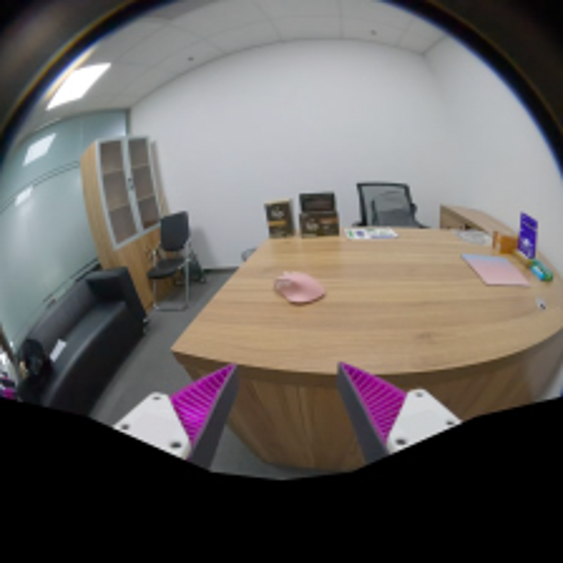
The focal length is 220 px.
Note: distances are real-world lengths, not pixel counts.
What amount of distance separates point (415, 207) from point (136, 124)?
3.31 metres

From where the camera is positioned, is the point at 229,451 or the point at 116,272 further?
the point at 116,272

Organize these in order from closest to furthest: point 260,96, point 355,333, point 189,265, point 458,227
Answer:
point 355,333 < point 458,227 < point 260,96 < point 189,265

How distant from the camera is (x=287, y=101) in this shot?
60.25 inches

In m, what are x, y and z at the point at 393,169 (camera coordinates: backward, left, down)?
(-1.630, -1.017, -1.015)

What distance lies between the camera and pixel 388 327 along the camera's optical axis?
0.34m

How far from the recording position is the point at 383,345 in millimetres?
310

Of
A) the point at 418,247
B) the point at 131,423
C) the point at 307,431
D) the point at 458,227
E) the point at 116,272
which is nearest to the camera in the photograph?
the point at 131,423

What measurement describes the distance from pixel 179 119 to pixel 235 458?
2.98 metres

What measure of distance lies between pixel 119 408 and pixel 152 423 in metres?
1.51

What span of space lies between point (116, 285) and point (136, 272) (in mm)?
576

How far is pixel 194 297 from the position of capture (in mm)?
2166

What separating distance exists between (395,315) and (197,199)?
2.38 meters

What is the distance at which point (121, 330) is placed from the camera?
133.2 cm

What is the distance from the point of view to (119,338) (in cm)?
129.4

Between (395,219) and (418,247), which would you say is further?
(395,219)

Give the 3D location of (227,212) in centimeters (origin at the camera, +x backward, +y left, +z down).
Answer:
(-221.7, 57.9, -72.9)

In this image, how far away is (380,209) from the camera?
1332mm

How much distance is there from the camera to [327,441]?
443mm

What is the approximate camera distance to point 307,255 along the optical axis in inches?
26.96

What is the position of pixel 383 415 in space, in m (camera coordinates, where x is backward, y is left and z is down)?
(-0.077, -0.046, 0.061)

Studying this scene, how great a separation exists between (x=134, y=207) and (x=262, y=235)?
4.662 ft

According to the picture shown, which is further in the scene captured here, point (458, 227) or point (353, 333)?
point (458, 227)
